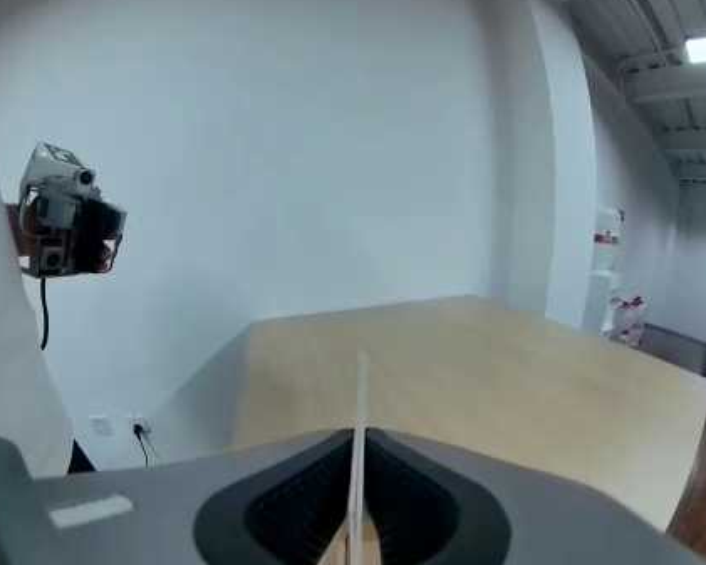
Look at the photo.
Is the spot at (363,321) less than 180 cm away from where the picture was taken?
Yes
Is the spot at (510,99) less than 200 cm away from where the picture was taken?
Yes
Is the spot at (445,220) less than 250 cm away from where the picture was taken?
Yes
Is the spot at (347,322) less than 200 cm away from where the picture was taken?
Yes
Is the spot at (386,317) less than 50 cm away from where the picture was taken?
No
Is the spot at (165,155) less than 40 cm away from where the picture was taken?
No
